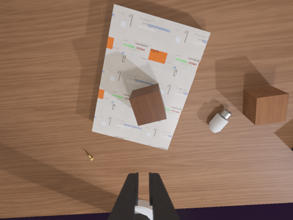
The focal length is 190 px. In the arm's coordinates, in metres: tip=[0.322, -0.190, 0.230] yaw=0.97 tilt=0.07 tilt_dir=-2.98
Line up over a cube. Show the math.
Cube: at (148, 105)
Going straight down, the gripper lands at: (149, 97)
Offset right in the picture ≈ -0.002 m
Offset up in the picture ≈ -0.010 m
Picture right, in the arm's axes = (cos(yaw), sin(yaw)) = (cos(0.97), sin(0.97)) = (0.565, 0.825)
Picture up, in the arm's axes = (-sin(yaw), cos(yaw)) = (-0.825, 0.565)
Move = offset right · picture right + offset up · picture up = -0.002 · (0.565, 0.825) + (-0.010) · (-0.825, 0.565) = (0.007, -0.007) m
Target = tip + move = (0.322, -0.190) + (0.007, -0.007) = (0.329, -0.197) m
Distance to move = √(0.007² + (-0.007)²) = 0.010 m
Already lined up (within 0.02 m)? 0.010 < 0.02, so yes
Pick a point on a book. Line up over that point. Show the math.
Book: at (143, 65)
Going straight down, the gripper lands at: (149, 97)
Offset right in the picture ≈ -0.010 m
Offset up in the picture ≈ 0.036 m
Picture right, in the arm's axes = (cos(yaw), sin(yaw)) = (cos(0.97), sin(0.97)) = (0.565, 0.825)
Picture up, in the arm's axes = (-sin(yaw), cos(yaw)) = (-0.825, 0.565)
Move = offset right · picture right + offset up · picture up = -0.010 · (0.565, 0.825) + 0.036 · (-0.825, 0.565) = (-0.035, 0.012) m
Target = tip + move = (0.322, -0.190) + (-0.035, 0.012) = (0.287, -0.178) m
Distance to move = √((-0.035)² + 0.012²) = 0.037 m
Already lined up (within 0.02 m)? 0.037 ≥ 0.02, so no
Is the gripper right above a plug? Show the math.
Plug: at (219, 121)
Going straight down, the gripper lands at: (149, 97)
Offset right in the picture ≈ 0.116 m
Offset up in the picture ≈ -0.053 m
Picture right, in the arm's axes = (cos(yaw), sin(yaw)) = (cos(0.97), sin(0.97)) = (0.565, 0.825)
Picture up, in the arm's axes = (-sin(yaw), cos(yaw)) = (-0.825, 0.565)
Move = offset right · picture right + offset up · picture up = 0.116 · (0.565, 0.825) + (-0.053) · (-0.825, 0.565) = (0.109, 0.066) m
Target = tip + move = (0.322, -0.190) + (0.109, 0.066) = (0.431, -0.124) m
Distance to move = √(0.109² + 0.066²) = 0.127 m
Lined up (within 0.02 m)? 0.127 ≥ 0.02, so no
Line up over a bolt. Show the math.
Bolt: at (89, 155)
Going straight down, the gripper lands at: (149, 97)
Offset right in the picture ≈ -0.116 m
Offset up in the picture ≈ -0.142 m
Picture right, in the arm's axes = (cos(yaw), sin(yaw)) = (cos(0.97), sin(0.97)) = (0.565, 0.825)
Picture up, in the arm's axes = (-sin(yaw), cos(yaw)) = (-0.825, 0.565)
Move = offset right · picture right + offset up · picture up = -0.116 · (0.565, 0.825) + (-0.142) · (-0.825, 0.565) = (0.052, -0.176) m
Target = tip + move = (0.322, -0.190) + (0.052, -0.176) = (0.374, -0.366) m
Distance to move = √(0.052² + (-0.176)²) = 0.184 m
Already lined up (within 0.02 m)? 0.184 ≥ 0.02, so no
